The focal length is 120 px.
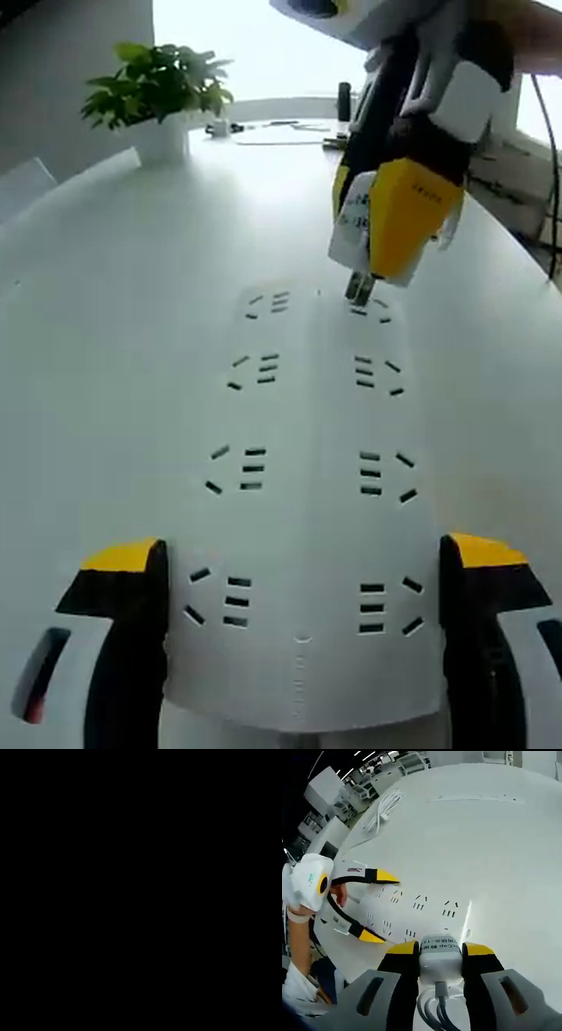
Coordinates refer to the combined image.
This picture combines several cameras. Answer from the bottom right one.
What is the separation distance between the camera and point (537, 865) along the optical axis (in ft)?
0.457

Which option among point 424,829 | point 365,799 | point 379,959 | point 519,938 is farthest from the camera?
point 365,799

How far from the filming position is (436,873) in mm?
215

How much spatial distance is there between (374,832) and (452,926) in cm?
39.0

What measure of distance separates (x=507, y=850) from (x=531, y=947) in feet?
0.559

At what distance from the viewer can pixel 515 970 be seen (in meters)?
0.110

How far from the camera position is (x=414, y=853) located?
0.254 metres

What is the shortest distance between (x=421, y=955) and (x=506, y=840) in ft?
0.763

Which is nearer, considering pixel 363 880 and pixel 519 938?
pixel 519 938

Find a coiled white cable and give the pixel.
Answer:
(383, 809)

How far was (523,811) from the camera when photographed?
178mm

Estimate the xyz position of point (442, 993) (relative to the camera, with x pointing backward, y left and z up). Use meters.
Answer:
(-0.065, -0.011, -0.074)

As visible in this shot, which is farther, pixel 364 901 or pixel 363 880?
pixel 364 901

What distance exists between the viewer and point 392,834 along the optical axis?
1.042 feet

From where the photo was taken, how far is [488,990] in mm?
39

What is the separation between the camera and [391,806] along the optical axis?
38.7cm

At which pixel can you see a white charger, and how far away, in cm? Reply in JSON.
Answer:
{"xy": [440, 956], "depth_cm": 8.2}

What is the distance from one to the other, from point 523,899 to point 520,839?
12.3 centimetres

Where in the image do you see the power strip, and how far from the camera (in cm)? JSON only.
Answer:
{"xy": [423, 907], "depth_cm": 17.2}

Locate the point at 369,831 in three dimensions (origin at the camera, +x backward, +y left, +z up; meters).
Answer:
(-0.395, 0.203, 0.219)
